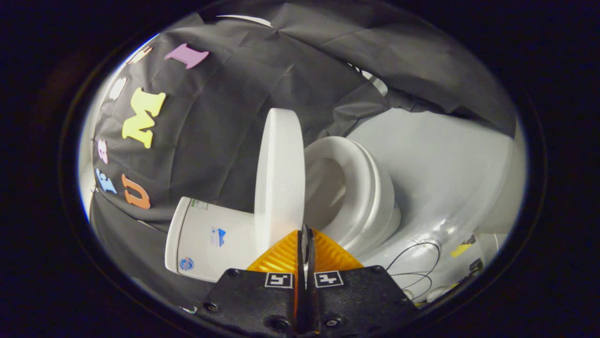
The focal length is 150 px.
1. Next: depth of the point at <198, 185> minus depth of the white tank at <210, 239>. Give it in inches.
The point at <198, 185> sits deeper in the scene than the white tank at <210, 239>, by 19.9 inches.
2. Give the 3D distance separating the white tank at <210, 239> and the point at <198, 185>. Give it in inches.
A straight line from the white tank at <210, 239> to the point at <198, 185> would be 27.0 inches long.
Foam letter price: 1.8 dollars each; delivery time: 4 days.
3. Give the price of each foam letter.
Each foam letter costs 1.8 dollars.
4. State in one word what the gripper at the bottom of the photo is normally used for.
Grasping
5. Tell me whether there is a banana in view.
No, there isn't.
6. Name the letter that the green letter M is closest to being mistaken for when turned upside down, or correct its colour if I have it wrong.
The M is yellow, not green.
